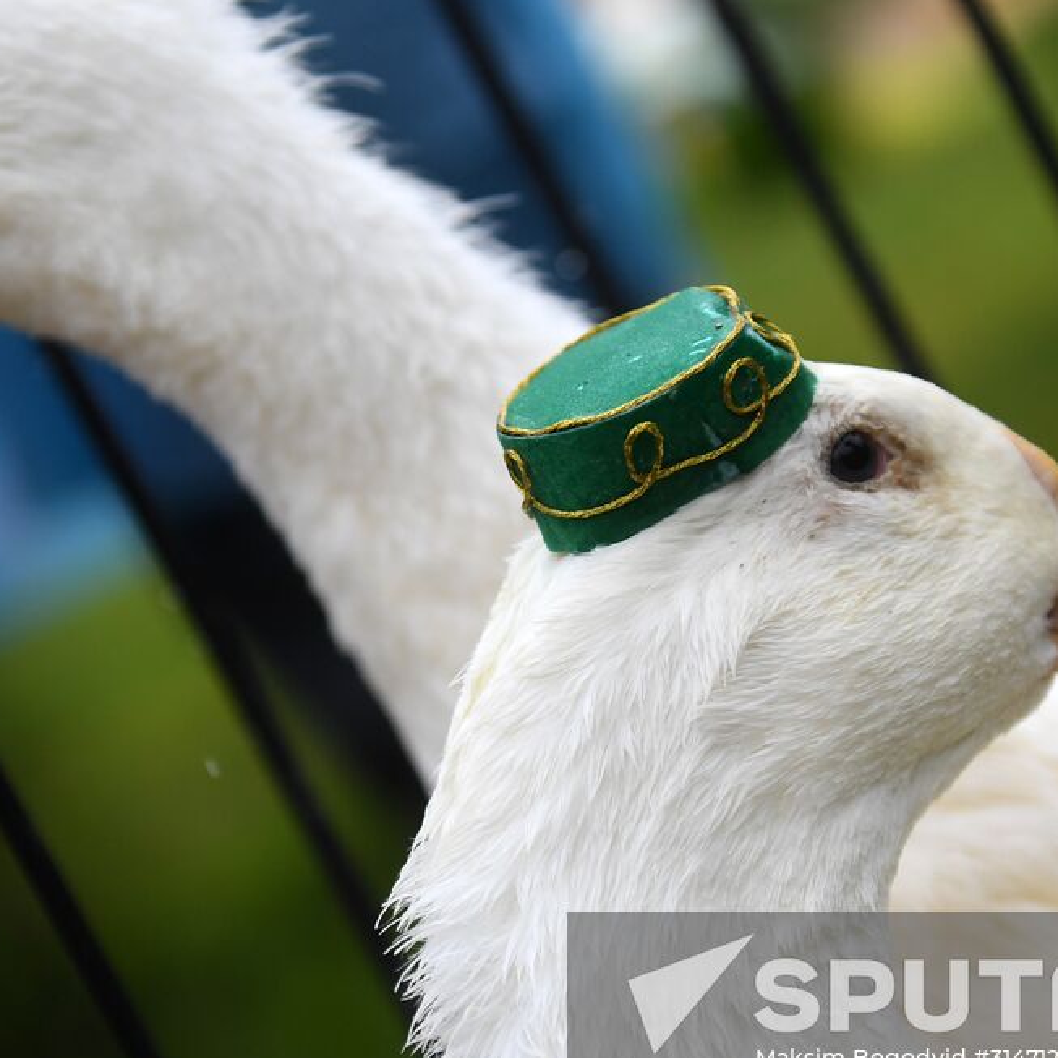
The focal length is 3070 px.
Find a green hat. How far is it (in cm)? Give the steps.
Pixel: (650, 415)
Edge pixels: (519, 488), (791, 339)
Apparent size = sqrt((791 - 519)^2 + (488 - 339)^2) = 310 px
True size ≈ 5.0 cm
Depth = focal length * true size / apparent size = 3070 * 5.0 / 310 = 49.5 cm
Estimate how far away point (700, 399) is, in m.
0.490
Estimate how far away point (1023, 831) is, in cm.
60.2
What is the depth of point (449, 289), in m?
0.650
